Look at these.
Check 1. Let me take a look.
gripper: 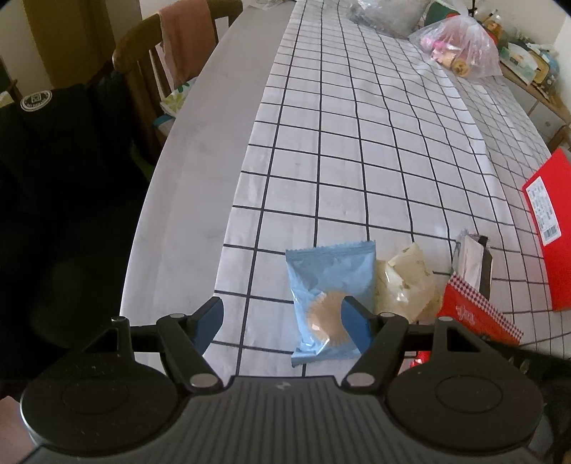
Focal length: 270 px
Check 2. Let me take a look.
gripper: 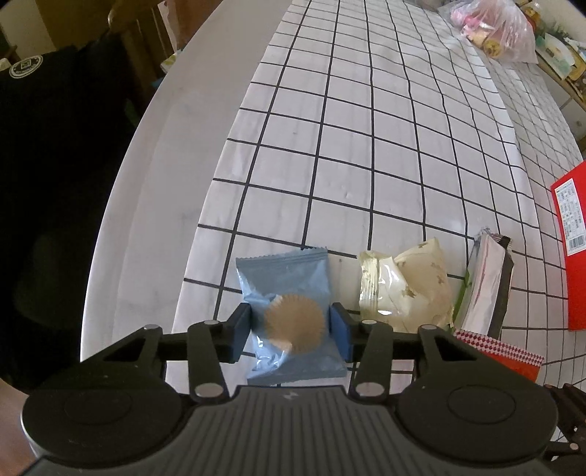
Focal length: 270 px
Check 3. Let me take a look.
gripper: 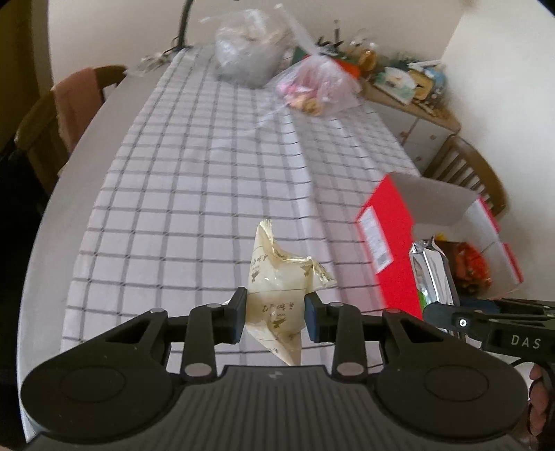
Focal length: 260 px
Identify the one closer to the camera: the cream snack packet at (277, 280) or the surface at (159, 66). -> the cream snack packet at (277, 280)
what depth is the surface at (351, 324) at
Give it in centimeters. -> about 8.4 cm
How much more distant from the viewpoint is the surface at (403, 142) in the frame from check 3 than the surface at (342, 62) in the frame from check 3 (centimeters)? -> about 39.8 cm
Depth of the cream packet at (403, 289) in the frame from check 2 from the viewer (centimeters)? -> about 14.0 cm
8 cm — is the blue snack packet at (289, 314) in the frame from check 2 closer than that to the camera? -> no
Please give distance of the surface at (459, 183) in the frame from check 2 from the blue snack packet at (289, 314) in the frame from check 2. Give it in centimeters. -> about 20.4 cm
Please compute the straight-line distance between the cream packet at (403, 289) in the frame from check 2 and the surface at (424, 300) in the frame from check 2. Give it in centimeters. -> about 1.5 cm
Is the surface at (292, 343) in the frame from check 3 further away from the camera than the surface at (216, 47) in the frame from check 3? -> no
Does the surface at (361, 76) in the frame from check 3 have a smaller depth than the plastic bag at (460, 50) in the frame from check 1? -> no
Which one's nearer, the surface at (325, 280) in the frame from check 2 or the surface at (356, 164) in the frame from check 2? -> the surface at (325, 280) in the frame from check 2
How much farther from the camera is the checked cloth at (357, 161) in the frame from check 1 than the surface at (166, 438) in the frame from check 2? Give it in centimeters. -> 22.5 cm
